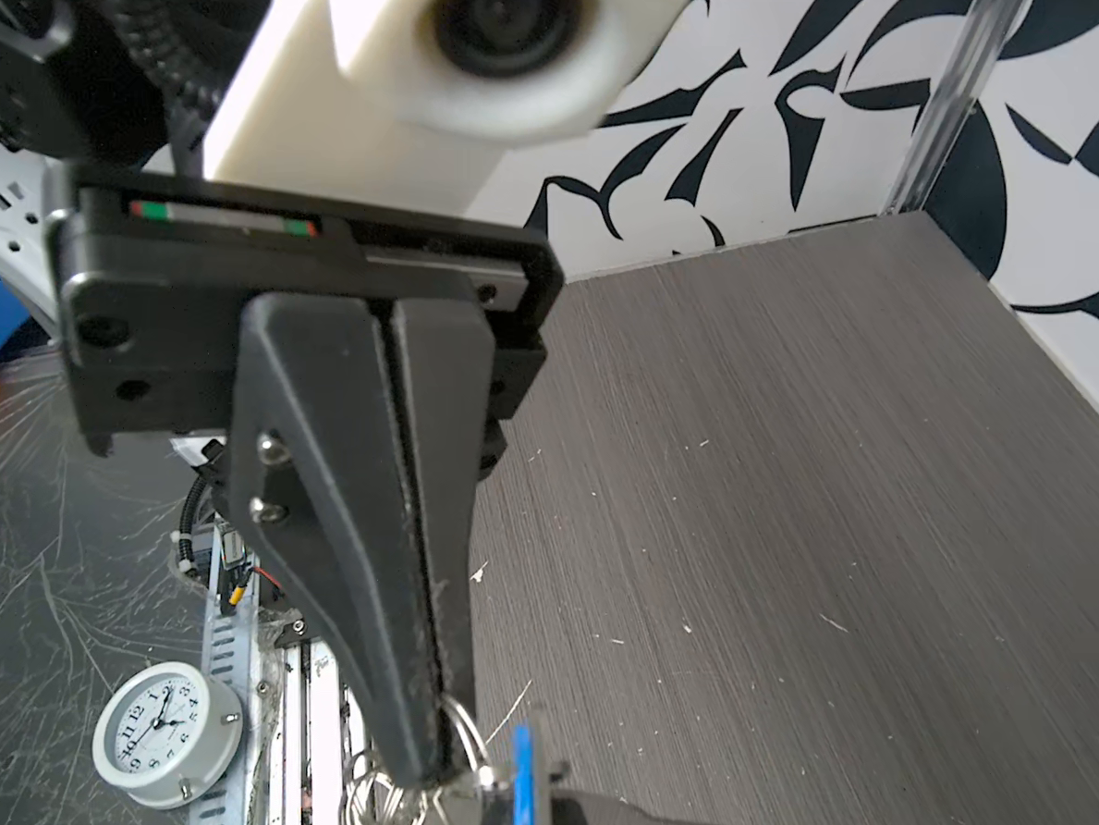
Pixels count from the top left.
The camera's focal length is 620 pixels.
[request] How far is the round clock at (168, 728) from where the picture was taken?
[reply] Maybe 43.4 cm.
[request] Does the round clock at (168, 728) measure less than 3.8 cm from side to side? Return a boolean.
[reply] false
